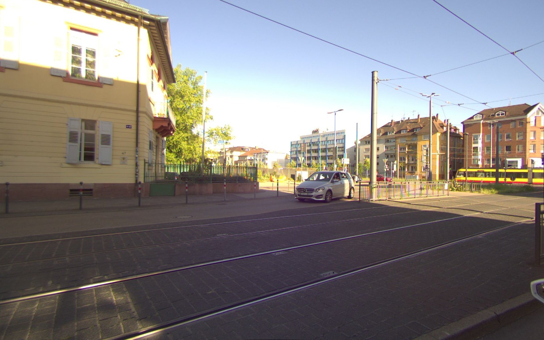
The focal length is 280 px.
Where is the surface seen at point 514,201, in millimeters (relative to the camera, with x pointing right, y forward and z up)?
(11806, 13681, -1411)

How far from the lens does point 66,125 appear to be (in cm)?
1278

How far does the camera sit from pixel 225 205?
37.7ft

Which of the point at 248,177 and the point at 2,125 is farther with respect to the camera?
the point at 248,177

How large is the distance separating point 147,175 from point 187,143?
4277 cm

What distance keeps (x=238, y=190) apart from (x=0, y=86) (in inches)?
472

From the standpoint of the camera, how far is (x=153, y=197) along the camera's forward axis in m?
13.6

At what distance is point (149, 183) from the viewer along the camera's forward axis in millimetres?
14861

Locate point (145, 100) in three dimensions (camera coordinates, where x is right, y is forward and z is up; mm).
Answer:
(-6938, 15021, 3705)

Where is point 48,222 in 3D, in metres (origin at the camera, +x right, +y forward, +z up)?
(-6.03, 7.47, -1.29)

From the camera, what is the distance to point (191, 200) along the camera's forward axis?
1294cm

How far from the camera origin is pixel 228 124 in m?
60.5

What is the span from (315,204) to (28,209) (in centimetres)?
1019

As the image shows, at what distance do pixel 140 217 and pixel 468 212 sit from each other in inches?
444

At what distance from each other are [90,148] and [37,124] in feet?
14.4

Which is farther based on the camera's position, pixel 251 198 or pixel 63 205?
pixel 251 198

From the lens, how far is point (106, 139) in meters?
13.6

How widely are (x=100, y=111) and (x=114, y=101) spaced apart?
0.83 m

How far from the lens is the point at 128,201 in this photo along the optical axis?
1191cm

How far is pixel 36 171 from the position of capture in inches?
485

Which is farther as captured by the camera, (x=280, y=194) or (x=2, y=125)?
(x=280, y=194)

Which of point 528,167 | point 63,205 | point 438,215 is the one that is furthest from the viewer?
point 528,167

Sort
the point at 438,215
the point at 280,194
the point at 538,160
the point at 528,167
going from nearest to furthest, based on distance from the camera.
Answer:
the point at 438,215 < the point at 280,194 < the point at 528,167 < the point at 538,160
